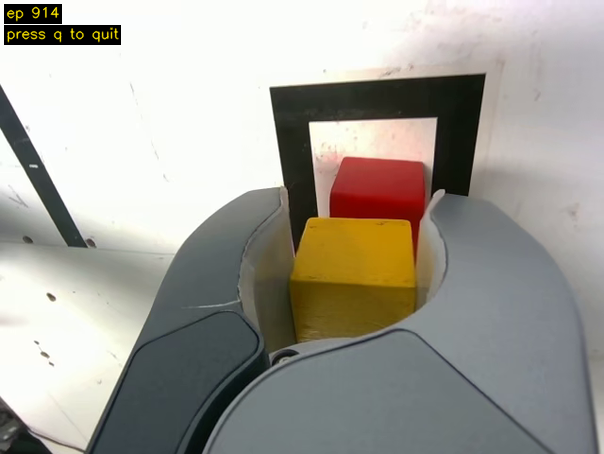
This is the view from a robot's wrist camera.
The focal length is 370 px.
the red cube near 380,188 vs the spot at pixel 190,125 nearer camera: red cube near 380,188
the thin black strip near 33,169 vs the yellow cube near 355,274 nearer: yellow cube
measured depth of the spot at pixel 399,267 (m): 0.12
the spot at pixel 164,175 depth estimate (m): 0.23
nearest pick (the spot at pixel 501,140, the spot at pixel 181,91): spot at pixel 501,140
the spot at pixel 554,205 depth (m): 0.18
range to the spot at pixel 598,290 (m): 0.20
